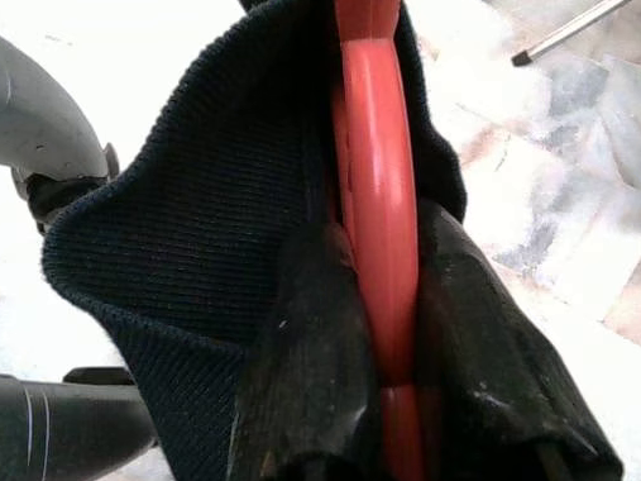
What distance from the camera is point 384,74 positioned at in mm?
77

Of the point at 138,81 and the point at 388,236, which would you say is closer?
the point at 388,236

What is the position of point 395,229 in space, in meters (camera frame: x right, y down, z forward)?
(0.010, -0.001, 0.071)

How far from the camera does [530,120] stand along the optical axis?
1041mm

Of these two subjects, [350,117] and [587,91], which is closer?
[350,117]

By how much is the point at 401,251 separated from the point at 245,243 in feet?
0.122

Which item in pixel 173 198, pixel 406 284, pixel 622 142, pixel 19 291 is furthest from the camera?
pixel 622 142

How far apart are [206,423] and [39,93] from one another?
0.348 m

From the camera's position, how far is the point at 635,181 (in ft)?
3.404

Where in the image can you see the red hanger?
(378, 213)

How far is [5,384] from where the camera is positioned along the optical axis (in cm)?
32.3

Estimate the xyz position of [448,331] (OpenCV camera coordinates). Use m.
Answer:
(0.015, 0.011, 0.060)

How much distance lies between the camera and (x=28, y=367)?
776 millimetres

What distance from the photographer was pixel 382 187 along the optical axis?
0.072 m

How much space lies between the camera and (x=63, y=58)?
93.3 centimetres

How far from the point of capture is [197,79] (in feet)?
0.268

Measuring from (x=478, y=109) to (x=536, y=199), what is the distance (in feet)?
0.699

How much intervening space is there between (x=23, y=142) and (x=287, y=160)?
33.1 cm
